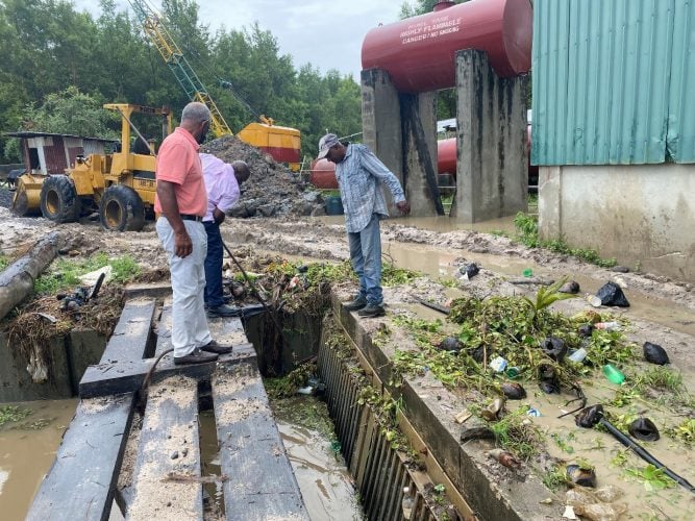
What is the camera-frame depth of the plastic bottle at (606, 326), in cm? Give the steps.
Edge pixels: (594, 326), (621, 326)
Actual span across the line of sight ≈ 22.8 cm
Apparent span = 621 - 594 = 27 px
Focal length ≈ 540 px
Distance = focal length * actual span / apparent span = 540 * 22.8 / 27 = 456.0 cm
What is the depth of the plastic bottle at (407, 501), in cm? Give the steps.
Edge pixels: (408, 486), (406, 520)
Actual span across the line of sight ≈ 20.6 cm
Apparent span = sqrt((408 - 406)^2 + (520 - 486)^2) = 34 px
Distance = focal length * actual span / apparent span = 540 * 20.6 / 34 = 327.2 cm
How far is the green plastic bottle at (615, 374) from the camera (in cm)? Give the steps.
Edge pixels: (603, 365), (623, 383)
Actual span across the line of sight ≈ 17.5 cm
Apparent span = sqrt((623 - 603)^2 + (383 - 365)^2) = 27 px
Distance = focal length * actual span / apparent span = 540 * 17.5 / 27 = 350.0 cm
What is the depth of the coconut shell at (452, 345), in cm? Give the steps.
Edge pixels: (439, 343), (463, 345)
Actual span across the line of sight ≈ 18.5 cm
Apparent span = sqrt((463 - 439)^2 + (345 - 343)^2) = 24 px
Distance = focal length * actual span / apparent span = 540 * 18.5 / 24 = 416.2 cm
